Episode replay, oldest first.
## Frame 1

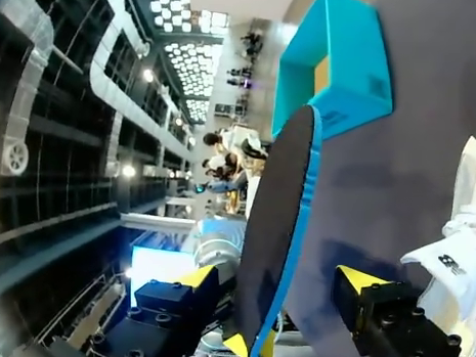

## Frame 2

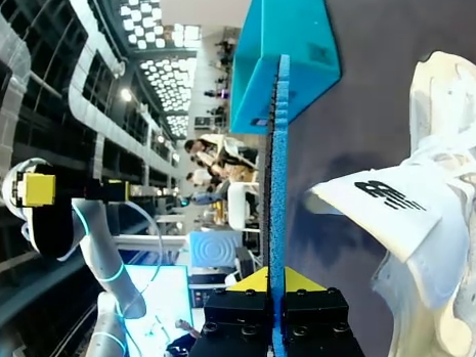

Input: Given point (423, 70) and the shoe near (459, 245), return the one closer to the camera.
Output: the shoe near (459, 245)
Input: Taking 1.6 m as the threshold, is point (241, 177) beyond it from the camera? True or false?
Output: true
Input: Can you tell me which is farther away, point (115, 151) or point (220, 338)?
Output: point (115, 151)
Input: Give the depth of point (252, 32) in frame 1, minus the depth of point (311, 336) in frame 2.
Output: 5.87 m
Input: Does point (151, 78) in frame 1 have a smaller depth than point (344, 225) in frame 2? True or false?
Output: false
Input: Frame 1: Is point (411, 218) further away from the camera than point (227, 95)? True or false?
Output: false
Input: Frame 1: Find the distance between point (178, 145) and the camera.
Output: about 7.96 m
